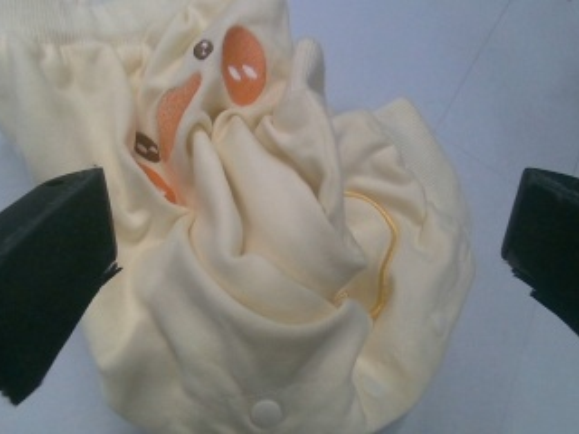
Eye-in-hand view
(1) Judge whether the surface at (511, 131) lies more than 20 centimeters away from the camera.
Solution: yes
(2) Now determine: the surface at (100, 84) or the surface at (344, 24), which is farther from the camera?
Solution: the surface at (344, 24)
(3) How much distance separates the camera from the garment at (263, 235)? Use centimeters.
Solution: 12.9 centimeters
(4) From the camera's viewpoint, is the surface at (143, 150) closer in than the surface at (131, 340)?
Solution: no
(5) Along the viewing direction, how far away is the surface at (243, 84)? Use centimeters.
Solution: 16.8 centimeters
